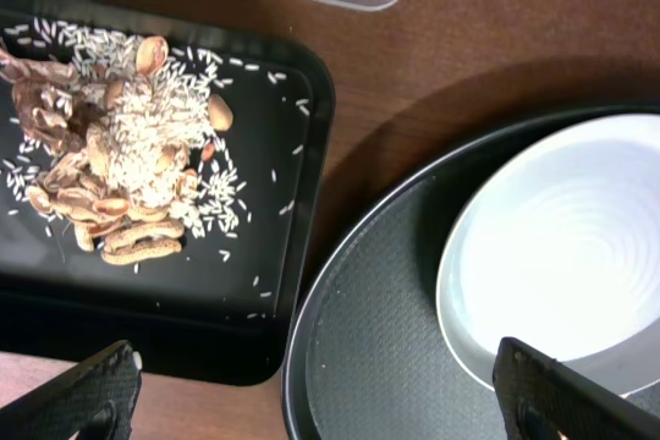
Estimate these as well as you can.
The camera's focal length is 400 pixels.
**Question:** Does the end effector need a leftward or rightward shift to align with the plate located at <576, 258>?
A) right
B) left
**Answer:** A

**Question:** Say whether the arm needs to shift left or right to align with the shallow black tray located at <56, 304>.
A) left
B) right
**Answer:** A

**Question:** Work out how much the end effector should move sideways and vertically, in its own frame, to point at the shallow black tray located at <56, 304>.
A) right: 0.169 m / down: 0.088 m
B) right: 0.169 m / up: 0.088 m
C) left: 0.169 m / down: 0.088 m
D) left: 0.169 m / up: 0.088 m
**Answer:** C

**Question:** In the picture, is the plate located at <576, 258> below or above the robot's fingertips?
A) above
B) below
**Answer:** A

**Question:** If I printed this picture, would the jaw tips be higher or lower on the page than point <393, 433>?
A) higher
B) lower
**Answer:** A

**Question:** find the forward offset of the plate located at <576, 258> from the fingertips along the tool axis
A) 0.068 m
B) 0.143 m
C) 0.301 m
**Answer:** B

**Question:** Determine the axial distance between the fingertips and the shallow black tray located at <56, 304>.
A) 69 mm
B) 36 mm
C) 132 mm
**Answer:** C

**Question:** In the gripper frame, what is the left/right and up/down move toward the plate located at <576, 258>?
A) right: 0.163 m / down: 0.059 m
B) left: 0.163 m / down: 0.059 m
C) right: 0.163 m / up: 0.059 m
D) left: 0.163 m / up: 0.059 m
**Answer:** A

